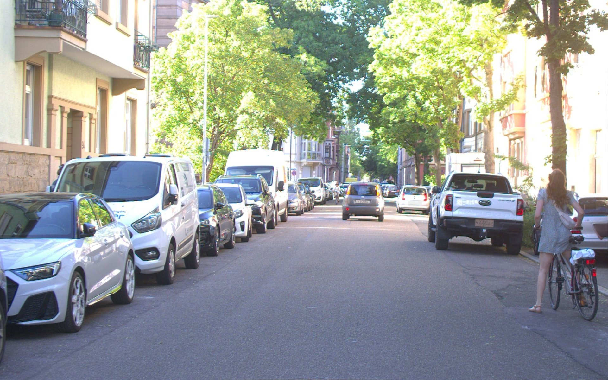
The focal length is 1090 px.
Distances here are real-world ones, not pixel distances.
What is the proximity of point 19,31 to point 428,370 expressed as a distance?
626 inches

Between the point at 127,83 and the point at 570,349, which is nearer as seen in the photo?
the point at 570,349

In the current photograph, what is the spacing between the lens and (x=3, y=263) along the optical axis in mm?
9041

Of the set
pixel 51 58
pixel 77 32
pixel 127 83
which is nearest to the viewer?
pixel 77 32

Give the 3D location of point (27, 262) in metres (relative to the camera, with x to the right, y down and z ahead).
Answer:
(-2.68, 0.73, 10.58)

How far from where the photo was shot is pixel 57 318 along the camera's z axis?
10557 millimetres

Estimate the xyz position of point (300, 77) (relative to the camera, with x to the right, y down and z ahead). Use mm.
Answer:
(-93, -5412, 54274)

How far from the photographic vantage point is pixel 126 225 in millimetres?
13507

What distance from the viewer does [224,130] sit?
5606cm

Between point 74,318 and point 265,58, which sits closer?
point 74,318

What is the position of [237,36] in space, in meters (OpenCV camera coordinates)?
(-3.37, -7.86, 57.23)

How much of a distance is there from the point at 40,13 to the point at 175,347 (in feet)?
47.3

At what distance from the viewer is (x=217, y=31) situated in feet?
160

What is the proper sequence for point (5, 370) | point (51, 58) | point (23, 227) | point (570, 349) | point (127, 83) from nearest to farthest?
point (5, 370)
point (570, 349)
point (23, 227)
point (51, 58)
point (127, 83)

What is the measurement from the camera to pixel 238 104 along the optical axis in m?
53.6

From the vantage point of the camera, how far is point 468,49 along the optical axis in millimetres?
38989

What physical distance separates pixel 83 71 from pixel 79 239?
16259mm

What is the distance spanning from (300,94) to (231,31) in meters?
4.97

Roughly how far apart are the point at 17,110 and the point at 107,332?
12.2 metres

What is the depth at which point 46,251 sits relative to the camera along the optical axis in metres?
10.8

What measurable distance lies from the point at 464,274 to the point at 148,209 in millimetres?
5876

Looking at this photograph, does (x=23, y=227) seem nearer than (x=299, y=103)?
Yes

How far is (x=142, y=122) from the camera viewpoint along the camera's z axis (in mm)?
35021
